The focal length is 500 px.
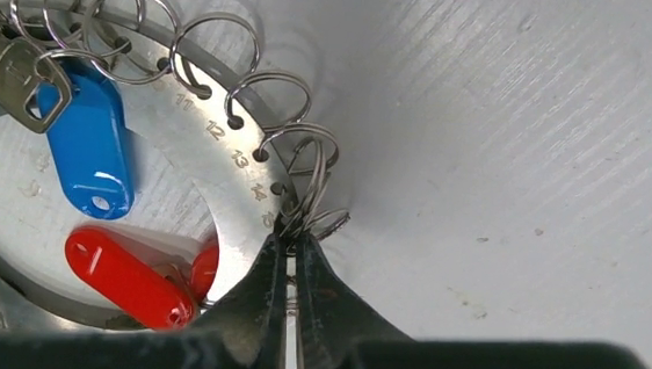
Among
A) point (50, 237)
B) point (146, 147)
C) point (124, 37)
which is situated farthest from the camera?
point (50, 237)

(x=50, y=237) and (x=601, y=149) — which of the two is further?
(x=50, y=237)

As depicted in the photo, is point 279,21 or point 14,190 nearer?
point 279,21

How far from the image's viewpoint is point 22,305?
0.571 ft

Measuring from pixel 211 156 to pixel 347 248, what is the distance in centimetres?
5.4

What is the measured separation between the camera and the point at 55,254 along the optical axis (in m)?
0.17

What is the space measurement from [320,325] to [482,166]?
82 millimetres

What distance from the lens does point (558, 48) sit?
124mm

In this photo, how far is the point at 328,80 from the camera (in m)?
0.13

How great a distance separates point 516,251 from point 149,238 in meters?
0.12

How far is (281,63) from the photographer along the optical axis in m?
0.13

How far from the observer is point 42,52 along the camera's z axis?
0.12 metres

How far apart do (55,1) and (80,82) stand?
20 mm

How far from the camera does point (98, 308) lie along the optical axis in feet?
0.58

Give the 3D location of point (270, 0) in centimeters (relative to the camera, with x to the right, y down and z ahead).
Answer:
(-1.3, -4.4, 11.9)

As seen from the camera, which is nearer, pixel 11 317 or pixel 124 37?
pixel 124 37

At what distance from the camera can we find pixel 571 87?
5.10 inches

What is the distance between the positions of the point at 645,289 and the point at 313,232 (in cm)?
11.0

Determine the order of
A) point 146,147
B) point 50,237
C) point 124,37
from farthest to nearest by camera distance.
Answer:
point 50,237, point 146,147, point 124,37

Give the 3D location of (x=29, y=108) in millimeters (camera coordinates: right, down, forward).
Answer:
(-79, -20, 129)

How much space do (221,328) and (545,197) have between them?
109 millimetres

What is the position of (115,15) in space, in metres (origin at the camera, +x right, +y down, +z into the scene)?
(-0.052, -0.042, 0.121)

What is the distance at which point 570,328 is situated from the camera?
181mm
